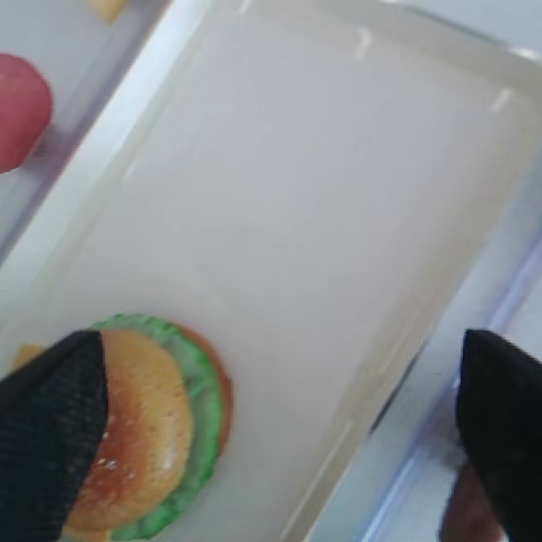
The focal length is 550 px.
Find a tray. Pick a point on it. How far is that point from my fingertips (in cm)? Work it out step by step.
Where the fingertips would meet: at (281, 366), depth ≈ 12.2 cm
Tray: at (288, 185), depth ≈ 34.4 cm
Ahead = object depth − fingertip depth = 34.4 − 12.2 = 22.2 cm
Right of the fingertips ≈ 0.4 cm
Down from the fingertips ≈ -6.7 cm
Straight-line distance = √(ahead² + right² + down²) = √(22.2² + 0.4² + (-6.7)²) = 23.2 cm
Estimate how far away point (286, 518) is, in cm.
30.9
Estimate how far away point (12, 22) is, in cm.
41.3
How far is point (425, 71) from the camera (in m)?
0.34
